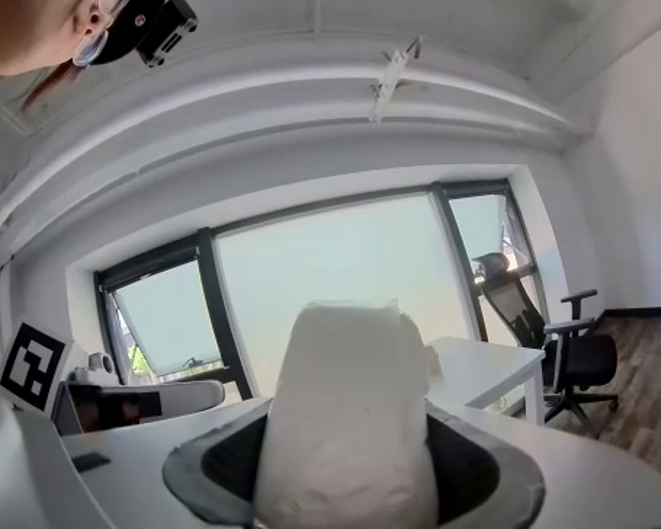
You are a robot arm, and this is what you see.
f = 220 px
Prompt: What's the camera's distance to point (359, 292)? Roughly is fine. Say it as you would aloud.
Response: one hundred forty centimetres

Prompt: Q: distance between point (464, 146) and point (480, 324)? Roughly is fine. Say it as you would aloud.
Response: one hundred twenty-nine centimetres

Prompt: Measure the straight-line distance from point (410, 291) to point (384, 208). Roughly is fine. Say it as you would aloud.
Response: sixty-two centimetres

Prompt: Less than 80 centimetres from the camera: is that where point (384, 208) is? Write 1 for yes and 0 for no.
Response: 0

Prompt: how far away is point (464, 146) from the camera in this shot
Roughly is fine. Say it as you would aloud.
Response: one hundred thirty-three centimetres

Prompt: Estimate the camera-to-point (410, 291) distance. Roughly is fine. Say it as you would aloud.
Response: one hundred forty-four centimetres

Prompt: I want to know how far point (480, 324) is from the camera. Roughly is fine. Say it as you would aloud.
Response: one hundred thirty-four centimetres

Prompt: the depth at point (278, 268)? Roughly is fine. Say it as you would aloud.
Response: one hundred thirty-eight centimetres

